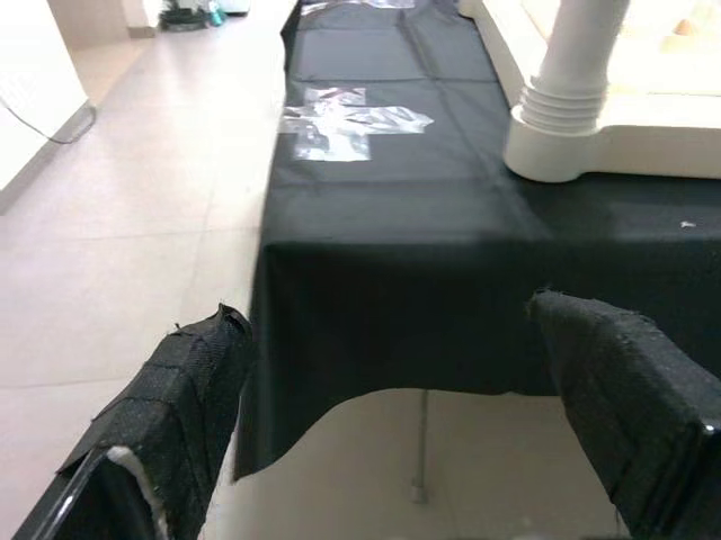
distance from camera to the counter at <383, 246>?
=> 23.0 cm.
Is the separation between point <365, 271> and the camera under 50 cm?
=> Yes.
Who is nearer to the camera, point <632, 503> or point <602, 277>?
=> Point <632, 503>.
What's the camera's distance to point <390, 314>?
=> 24.1 cm.
